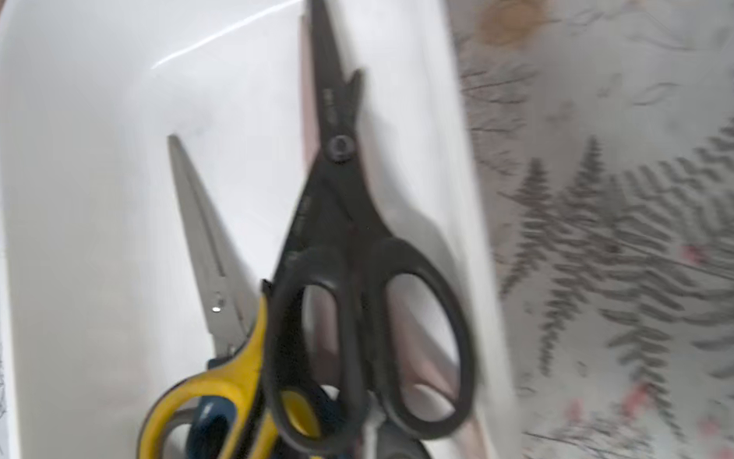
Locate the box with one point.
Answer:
[77, 225]

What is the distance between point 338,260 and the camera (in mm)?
181

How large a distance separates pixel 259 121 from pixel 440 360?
0.402 ft

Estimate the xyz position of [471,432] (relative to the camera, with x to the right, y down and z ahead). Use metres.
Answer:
(0.037, 0.068, 0.185)

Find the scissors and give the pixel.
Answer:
(326, 323)

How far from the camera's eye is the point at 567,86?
0.662 feet

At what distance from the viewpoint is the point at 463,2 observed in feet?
0.717

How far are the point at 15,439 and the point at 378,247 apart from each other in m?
0.139

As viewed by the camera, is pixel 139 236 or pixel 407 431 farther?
pixel 139 236

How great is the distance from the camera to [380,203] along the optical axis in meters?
0.213

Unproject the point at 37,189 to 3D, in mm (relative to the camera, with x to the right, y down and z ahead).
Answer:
(-125, -14, 190)

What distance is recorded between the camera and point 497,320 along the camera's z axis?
13.0 centimetres

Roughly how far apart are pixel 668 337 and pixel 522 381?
0.154 ft

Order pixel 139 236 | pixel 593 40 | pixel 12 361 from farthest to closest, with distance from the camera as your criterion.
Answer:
pixel 139 236 > pixel 593 40 > pixel 12 361

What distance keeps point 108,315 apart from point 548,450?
0.175 meters

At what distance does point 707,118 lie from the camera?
18.8 cm

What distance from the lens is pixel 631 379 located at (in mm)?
178

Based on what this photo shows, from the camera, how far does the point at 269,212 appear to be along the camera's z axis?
8.82 inches
